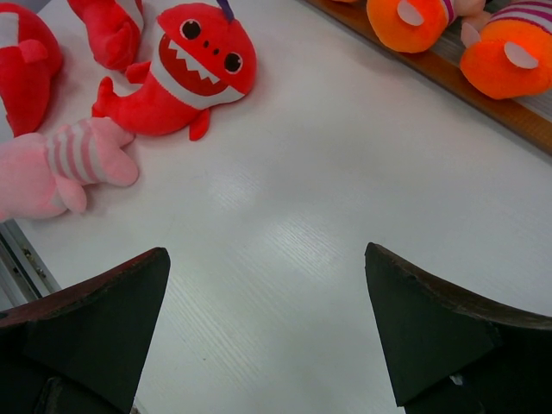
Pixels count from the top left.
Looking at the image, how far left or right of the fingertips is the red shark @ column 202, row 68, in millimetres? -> Maybe 79 millimeters left.
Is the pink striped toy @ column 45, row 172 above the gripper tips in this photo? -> Yes.
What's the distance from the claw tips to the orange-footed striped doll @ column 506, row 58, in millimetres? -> approx 278 millimeters
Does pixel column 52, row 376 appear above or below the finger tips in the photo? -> In the photo, pixel column 52, row 376 is below the finger tips.
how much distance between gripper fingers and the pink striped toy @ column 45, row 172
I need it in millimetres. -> 375 millimeters from the fingertips.
